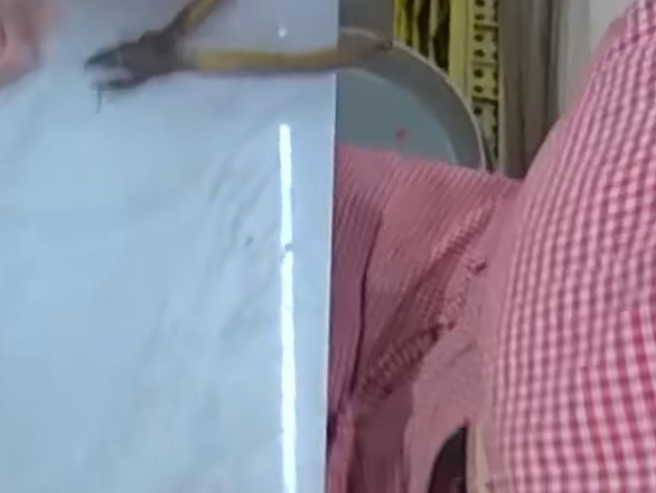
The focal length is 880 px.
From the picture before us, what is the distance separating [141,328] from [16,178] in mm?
97

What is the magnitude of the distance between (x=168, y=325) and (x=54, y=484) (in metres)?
0.087

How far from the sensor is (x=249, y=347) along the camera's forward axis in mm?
399

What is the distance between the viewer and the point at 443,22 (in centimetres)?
105.6

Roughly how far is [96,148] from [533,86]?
0.540 m

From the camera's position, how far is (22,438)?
36.8 centimetres

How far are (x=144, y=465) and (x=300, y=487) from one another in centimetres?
6.8

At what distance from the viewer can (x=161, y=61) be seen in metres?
0.447

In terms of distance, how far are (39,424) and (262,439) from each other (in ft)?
0.323

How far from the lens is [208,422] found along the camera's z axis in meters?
0.383

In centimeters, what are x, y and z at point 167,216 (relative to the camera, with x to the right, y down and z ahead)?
(-7.8, -1.4, 42.0)

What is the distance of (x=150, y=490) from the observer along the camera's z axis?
367 millimetres

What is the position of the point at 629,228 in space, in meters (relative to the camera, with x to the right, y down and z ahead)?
(0.070, -0.004, 0.218)

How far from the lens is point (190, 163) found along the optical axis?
1.417 ft

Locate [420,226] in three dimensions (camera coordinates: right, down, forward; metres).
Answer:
(0.051, -0.011, 0.512)

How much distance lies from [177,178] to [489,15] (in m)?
0.662

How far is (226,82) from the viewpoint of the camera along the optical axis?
44.7 centimetres

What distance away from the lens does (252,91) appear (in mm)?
448

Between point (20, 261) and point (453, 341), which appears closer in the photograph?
point (20, 261)
